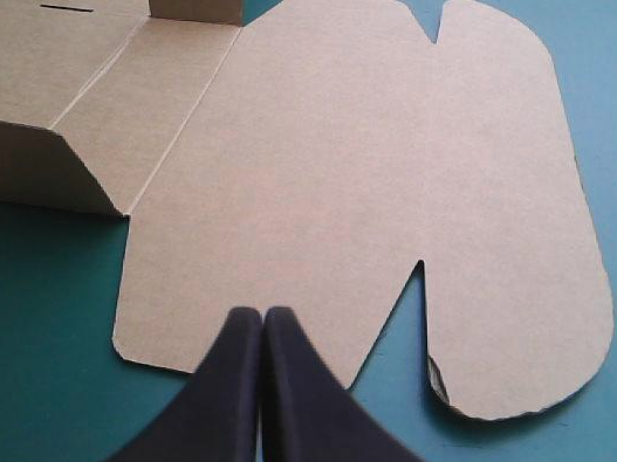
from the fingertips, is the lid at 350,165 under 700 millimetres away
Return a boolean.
true
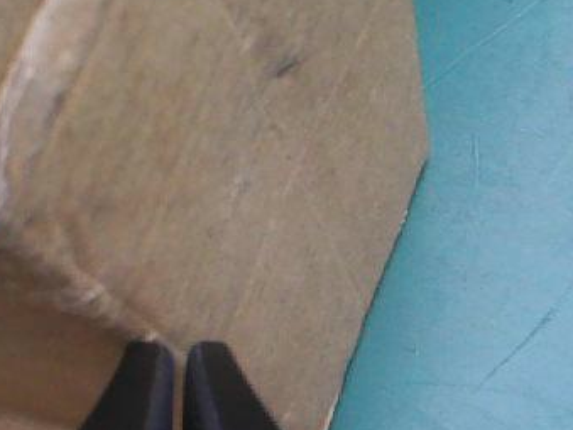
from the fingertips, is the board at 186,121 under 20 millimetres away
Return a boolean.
false
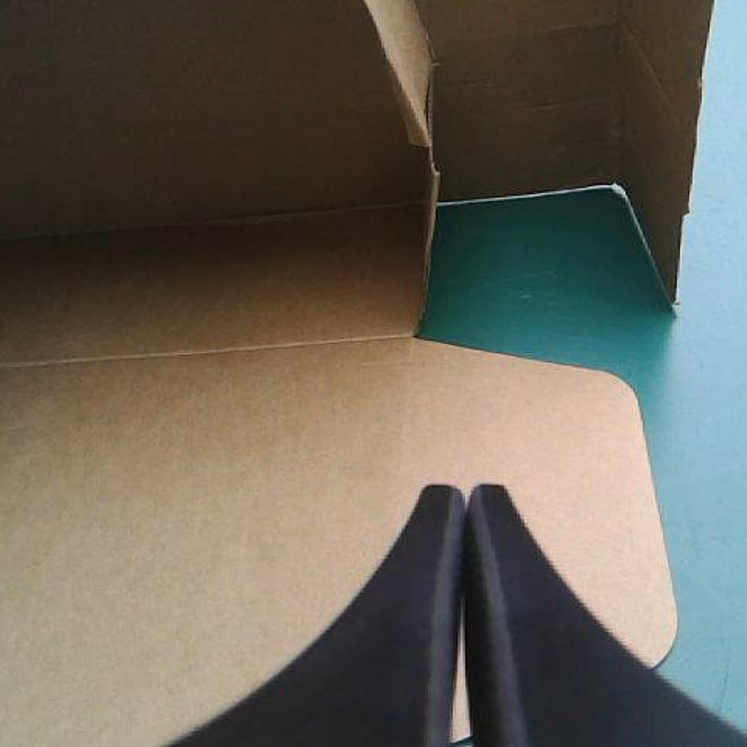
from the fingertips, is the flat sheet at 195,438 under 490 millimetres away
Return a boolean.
true
